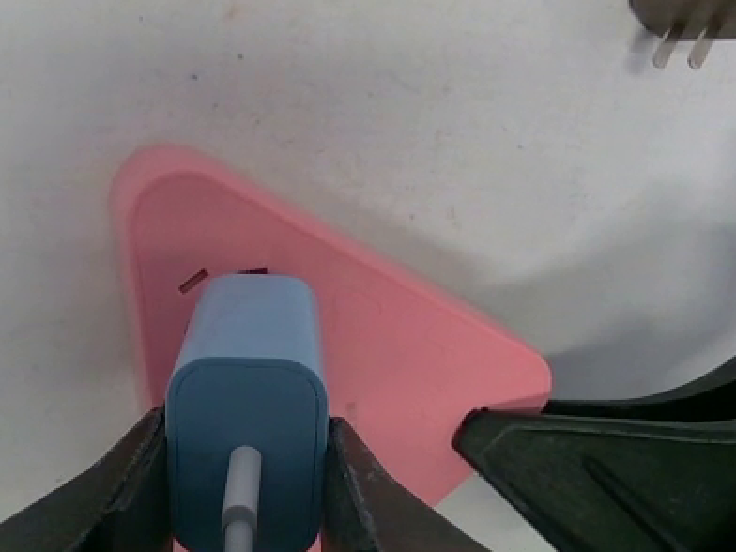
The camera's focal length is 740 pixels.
Question: What depth does the camera see the point at (224, 104) at?
[A] 63 cm
[B] 35 cm
[C] 11 cm
[D] 19 cm
Answer: [D] 19 cm

Question: What depth does the camera see the point at (577, 42) at?
[A] 54 cm
[B] 26 cm
[C] 12 cm
[D] 6 cm
Answer: [B] 26 cm

Question: What depth does the camera see the point at (4, 156) at?
[A] 35 cm
[B] 17 cm
Answer: [B] 17 cm

